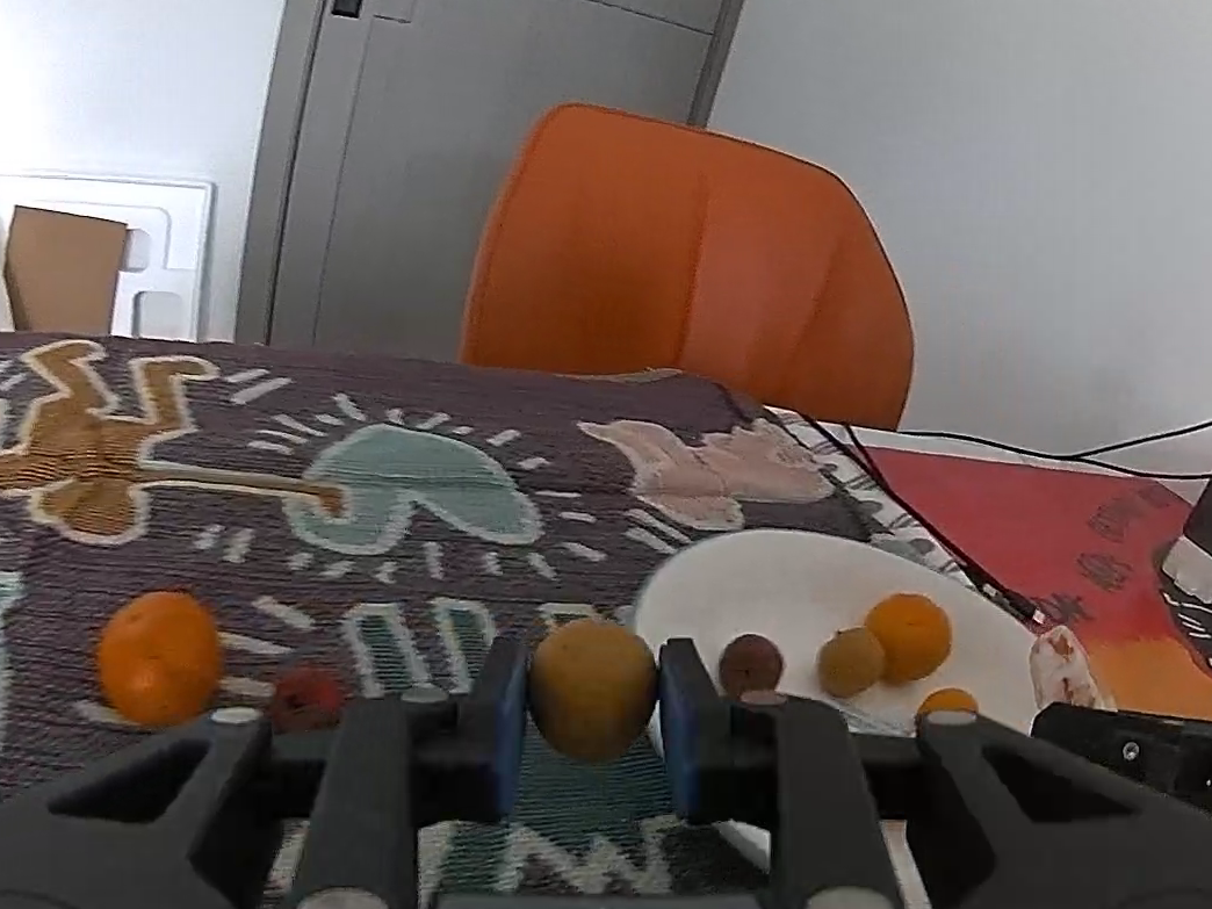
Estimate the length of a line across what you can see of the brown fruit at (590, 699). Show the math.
Physical size ≈ 2.2 cm
Edges: (582, 759), (602, 621)
Size in pixels = √((602 - 582)² + (759 - 621)²) = 139 px
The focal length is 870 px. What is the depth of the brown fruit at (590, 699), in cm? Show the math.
Distance from the camera = focal length · physical size / size in pixels = 870 · 2.2 / 139 = 13.8 cm
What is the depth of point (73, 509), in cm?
29.9
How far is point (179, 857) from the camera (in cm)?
6.2
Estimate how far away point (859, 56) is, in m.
1.295
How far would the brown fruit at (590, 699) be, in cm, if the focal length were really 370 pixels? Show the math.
Distance from the camera = focal length · physical size / size in pixels = 370 · 2.2 / 139 = 5.9 cm
